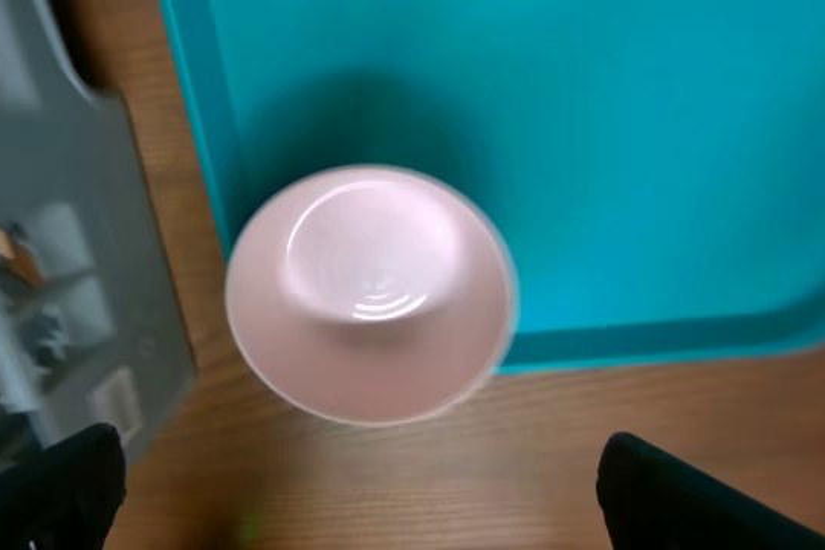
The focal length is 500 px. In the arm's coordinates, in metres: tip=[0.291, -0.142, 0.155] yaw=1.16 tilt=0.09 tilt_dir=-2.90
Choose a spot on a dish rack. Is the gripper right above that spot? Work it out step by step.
Dish rack: at (31, 344)
Where the gripper would land: (379, 232)
Gap right in the picture ≈ -0.120 m
Gap up in the picture ≈ -0.021 m
Picture right, in the arm's axes = (cos(yaw), sin(yaw)) = (cos(1.16), sin(1.16)) = (0.399, 0.917)
Picture up, in the arm's axes = (-sin(yaw), cos(yaw)) = (-0.917, 0.399)
Move = gap right * picture right + gap up * picture up = -0.120 * (0.399, 0.917) + (-0.021) * (-0.917, 0.399) = (-0.029, -0.118) m
New position = tip + move = (0.291, -0.142) + (-0.029, -0.118) = (0.262, -0.260) m
Distance to move = sqrt((-0.029)^2 + (-0.118)^2) = 0.122 m
Lined up (within 0.02 m)? 0.122 >= 0.02, so no
